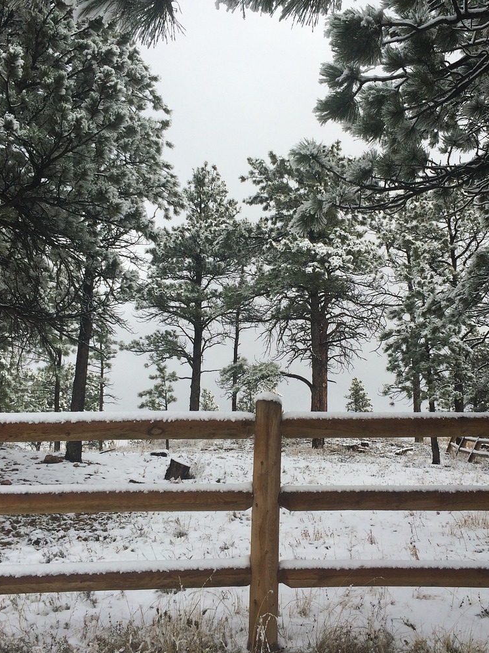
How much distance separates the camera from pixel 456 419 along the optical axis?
297cm

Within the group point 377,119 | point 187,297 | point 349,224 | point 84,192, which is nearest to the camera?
point 377,119

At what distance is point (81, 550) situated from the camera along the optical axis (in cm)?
585

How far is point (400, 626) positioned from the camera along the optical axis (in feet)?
10.8

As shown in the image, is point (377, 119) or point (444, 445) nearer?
point (377, 119)

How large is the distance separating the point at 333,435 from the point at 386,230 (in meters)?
17.6

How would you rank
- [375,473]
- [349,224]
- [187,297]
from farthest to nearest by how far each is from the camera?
[187,297]
[349,224]
[375,473]

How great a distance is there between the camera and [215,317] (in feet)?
66.0

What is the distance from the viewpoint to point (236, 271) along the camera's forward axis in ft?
67.8

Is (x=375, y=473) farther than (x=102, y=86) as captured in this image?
Yes

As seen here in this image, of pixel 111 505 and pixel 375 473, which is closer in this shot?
pixel 111 505

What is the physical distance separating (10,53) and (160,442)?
1770cm

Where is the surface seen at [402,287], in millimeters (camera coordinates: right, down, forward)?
(6505, -1605, 18117)

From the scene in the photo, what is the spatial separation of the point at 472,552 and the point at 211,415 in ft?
13.9

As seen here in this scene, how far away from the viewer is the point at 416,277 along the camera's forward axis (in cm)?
1375

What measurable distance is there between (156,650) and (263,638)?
667mm

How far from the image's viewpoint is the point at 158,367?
82.7 ft

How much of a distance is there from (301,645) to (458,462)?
580 inches

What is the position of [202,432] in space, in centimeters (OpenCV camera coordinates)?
(-27, 69, 298)

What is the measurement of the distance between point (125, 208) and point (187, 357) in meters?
13.7

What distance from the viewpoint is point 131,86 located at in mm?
10498

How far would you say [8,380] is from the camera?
24909 millimetres

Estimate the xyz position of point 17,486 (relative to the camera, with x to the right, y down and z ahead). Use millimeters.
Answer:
(-1433, 1010, 2972)
